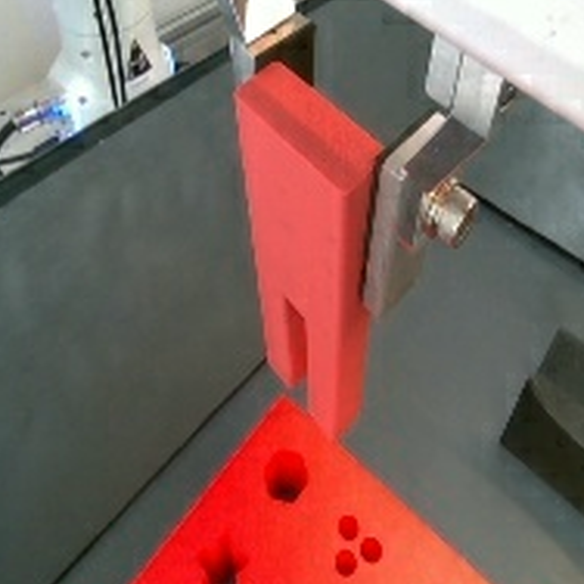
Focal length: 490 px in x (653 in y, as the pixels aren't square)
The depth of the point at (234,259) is 47.9 cm.
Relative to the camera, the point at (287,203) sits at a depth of 13.3 cm.
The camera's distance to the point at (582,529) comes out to 39.9 cm.
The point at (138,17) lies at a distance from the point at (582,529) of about 59.1 cm.
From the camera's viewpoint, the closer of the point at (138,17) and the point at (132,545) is the point at (132,545).
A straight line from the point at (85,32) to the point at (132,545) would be 41.2 cm long.
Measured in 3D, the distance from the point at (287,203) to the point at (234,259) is 35.0 cm.
